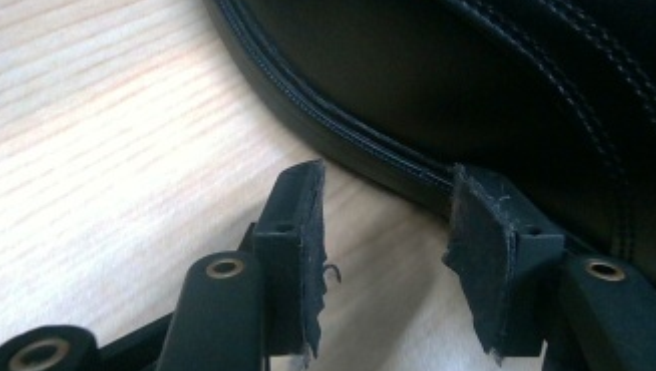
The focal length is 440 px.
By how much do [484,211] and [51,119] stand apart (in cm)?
12.4

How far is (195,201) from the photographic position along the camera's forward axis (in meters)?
0.124

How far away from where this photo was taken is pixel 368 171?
115 millimetres

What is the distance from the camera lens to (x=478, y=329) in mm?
82

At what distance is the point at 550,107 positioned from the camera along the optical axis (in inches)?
3.00

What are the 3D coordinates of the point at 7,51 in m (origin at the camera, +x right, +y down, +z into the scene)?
(-0.100, -0.042, 0.140)

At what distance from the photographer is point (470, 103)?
86mm

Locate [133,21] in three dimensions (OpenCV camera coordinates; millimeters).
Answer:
(-66, -56, 150)

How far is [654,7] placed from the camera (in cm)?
6.3

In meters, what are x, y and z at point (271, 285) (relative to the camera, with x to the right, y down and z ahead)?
(-0.009, 0.017, 0.073)

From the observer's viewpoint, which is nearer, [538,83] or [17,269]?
[538,83]

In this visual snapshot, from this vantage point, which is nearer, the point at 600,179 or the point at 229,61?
the point at 600,179

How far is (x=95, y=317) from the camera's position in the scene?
0.356ft

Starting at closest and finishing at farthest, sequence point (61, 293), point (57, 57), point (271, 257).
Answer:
1. point (271, 257)
2. point (61, 293)
3. point (57, 57)

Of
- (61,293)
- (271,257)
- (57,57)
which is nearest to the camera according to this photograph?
(271,257)

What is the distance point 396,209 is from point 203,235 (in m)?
0.055

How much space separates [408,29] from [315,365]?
0.081 m

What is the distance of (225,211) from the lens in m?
0.124

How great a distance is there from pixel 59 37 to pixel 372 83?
0.110 m

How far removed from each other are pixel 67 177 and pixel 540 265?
12.1cm

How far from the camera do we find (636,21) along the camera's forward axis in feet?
0.213

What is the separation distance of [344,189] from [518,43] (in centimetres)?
6.5

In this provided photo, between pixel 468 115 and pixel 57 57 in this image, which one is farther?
pixel 57 57
